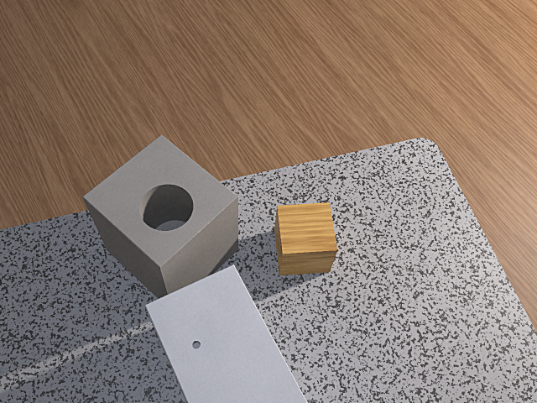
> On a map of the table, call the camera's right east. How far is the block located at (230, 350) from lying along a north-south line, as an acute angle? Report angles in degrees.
32
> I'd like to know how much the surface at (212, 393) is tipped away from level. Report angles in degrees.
0
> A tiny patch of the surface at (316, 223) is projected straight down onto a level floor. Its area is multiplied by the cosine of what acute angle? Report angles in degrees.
0
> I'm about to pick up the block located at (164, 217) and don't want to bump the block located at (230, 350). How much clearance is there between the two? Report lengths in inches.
0.3
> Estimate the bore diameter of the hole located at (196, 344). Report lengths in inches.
0.2
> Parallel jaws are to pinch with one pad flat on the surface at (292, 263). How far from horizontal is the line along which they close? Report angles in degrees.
0
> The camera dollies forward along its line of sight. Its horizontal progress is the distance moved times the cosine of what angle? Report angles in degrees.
60
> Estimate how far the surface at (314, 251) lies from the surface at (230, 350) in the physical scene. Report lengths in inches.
3.7
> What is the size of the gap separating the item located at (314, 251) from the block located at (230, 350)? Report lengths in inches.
1.4
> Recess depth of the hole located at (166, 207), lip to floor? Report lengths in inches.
1.9
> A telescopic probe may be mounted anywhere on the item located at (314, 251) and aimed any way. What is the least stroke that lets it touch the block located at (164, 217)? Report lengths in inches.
1.1
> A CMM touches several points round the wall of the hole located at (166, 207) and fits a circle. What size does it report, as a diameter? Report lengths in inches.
1.3
